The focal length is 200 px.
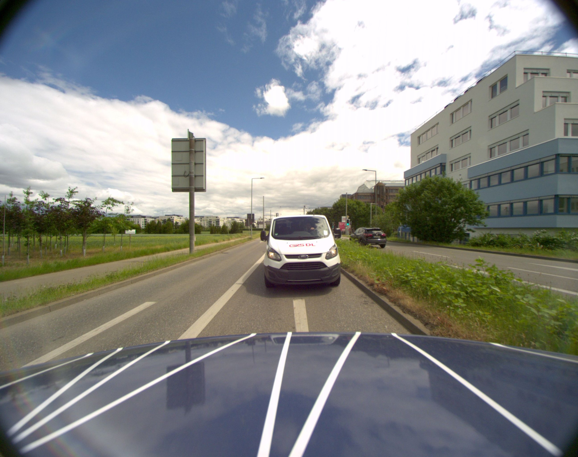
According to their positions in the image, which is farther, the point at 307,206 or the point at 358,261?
the point at 307,206

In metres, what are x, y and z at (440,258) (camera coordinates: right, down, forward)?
(7.97, 1.45, 10.78)

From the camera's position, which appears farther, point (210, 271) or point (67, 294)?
point (210, 271)

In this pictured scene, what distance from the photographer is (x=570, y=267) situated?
8009mm

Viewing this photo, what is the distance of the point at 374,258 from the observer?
26.0 ft

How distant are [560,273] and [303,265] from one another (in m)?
9.35

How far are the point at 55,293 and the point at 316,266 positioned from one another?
21.5 feet

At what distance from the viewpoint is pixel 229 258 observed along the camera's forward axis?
11.9 m

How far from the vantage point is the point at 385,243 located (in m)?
13.5

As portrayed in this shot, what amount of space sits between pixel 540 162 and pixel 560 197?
147 inches

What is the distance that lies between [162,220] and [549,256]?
85466mm

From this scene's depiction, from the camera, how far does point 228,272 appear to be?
8.08 metres

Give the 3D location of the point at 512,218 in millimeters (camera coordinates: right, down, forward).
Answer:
(23893, -1292, 21786)

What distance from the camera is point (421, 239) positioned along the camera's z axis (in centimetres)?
1921

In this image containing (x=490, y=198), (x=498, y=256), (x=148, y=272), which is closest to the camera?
(x=148, y=272)

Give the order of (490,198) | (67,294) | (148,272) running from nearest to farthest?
1. (67,294)
2. (148,272)
3. (490,198)

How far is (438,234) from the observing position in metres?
17.5

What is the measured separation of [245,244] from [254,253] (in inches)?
317

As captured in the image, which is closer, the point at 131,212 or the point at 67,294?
the point at 67,294

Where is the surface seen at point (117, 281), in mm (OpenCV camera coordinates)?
(-5278, 1533, 6213)

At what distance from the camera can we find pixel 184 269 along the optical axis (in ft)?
29.0

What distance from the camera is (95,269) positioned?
11.8 metres

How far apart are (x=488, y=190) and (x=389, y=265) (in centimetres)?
2791
